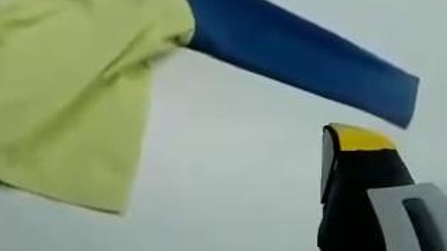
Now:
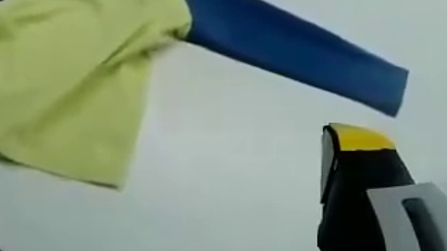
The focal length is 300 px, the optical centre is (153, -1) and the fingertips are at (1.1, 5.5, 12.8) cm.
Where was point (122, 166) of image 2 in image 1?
[123, 191]
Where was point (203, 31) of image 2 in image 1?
[206, 36]
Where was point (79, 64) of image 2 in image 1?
[74, 73]
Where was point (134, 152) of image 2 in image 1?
[136, 175]
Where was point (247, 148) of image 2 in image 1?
[253, 166]
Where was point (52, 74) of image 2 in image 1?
[45, 85]
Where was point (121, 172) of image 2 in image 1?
[123, 197]
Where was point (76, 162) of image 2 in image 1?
[74, 185]
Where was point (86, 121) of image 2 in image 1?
[83, 138]
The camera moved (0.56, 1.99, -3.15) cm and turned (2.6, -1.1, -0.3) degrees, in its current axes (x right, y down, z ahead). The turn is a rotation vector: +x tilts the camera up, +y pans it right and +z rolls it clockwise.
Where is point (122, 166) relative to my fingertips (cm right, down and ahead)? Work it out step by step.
Match in image 1: (123, 191)
Lens distortion: too large to triangulate
Depth ≈ 25.5 cm
Right of the camera ≈ -3.1 cm
Down from the camera ≈ 16.1 cm
From the fingertips = (right, down, depth) − fingertips = (-3.1, 16.1, 25.5) − (1.1, 5.5, 12.8) = (-4.2, 10.6, 12.7) cm
Between the fingers? no
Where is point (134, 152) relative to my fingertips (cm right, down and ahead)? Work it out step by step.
Match in image 1: (136, 175)
Lens distortion: too large to triangulate
Depth ≈ 26.8 cm
Right of the camera ≈ -1.9 cm
Down from the camera ≈ 15.2 cm
From the fingertips = (right, down, depth) − fingertips = (-1.9, 15.2, 26.8) − (1.1, 5.5, 12.8) = (-3.0, 9.7, 14.0) cm
Between the fingers? no
